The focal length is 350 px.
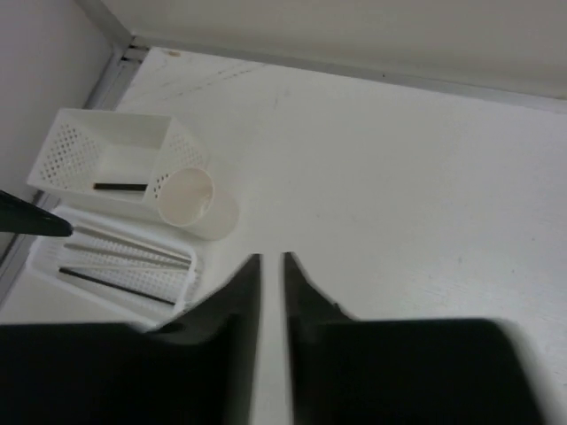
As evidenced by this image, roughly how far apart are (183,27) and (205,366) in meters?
0.674

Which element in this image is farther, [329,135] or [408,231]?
[329,135]

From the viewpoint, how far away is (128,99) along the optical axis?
613 millimetres

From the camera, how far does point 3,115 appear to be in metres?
0.594

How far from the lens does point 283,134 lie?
50.2 centimetres

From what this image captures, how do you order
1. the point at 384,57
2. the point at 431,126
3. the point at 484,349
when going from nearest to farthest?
the point at 484,349 < the point at 431,126 < the point at 384,57

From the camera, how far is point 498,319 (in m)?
0.359

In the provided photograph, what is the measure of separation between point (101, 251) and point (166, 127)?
0.207 meters

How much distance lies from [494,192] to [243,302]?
1.318ft

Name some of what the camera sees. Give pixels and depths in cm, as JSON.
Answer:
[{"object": "rectangular box", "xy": [111, 160], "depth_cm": 57.1}]

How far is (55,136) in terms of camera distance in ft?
1.644

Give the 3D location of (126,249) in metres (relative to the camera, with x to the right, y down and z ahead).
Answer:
(-0.231, 0.050, 0.507)

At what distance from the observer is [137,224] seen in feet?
1.687

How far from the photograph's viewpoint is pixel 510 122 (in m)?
0.423

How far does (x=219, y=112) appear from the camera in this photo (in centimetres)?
54.7

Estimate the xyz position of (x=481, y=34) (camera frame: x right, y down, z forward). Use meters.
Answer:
(0.220, -0.203, 0.387)

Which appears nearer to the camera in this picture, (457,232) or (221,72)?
(457,232)

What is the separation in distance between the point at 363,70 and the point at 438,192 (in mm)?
216
